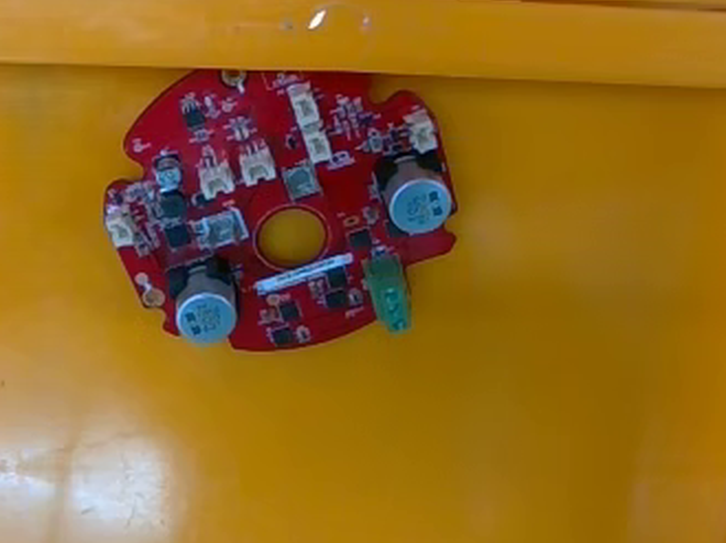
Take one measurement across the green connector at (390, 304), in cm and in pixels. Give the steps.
Real size ≈ 2.0 cm
Opposite edges: (380, 258), (396, 331)
Size in pixels = √((396 − 380)² + (331 − 258)²) = 75 px
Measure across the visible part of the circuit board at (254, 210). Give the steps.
Real size ≈ 8.9 cm
Opposite edges: (104, 208), (447, 214)
Size in pixels = √((447 − 104)² + (214 − 208)²) = 343 px
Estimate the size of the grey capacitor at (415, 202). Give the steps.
Real size ≈ 1.7 cm
Opposite edges: (398, 229), (435, 171)
Size in pixels = √((435 − 398)² + (229 − 171)²) = 69 px
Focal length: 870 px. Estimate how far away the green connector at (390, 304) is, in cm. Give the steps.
Depth = focal length × real size ÷ size in pixels = 870 × 2.0 ÷ 75 = 23.2 cm
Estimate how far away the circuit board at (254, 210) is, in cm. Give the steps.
Depth = focal length × real size ÷ size in pixels = 870 × 8.9 ÷ 343 = 22.6 cm
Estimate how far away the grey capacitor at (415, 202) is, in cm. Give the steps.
Depth = focal length × real size ÷ size in pixels = 870 × 1.7 ÷ 69 = 21.4 cm
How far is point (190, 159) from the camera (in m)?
0.224
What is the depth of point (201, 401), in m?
0.262
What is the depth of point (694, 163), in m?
0.246
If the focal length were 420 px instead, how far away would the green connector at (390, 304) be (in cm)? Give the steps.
Depth = focal length × real size ÷ size in pixels = 420 × 2.0 ÷ 75 = 11.2 cm
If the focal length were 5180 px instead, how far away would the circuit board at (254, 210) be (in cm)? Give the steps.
Depth = focal length × real size ÷ size in pixels = 5180 × 8.9 ÷ 343 = 134.4 cm
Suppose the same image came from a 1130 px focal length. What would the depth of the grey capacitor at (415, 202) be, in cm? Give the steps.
Depth = focal length × real size ÷ size in pixels = 1130 × 1.7 ÷ 69 = 27.8 cm
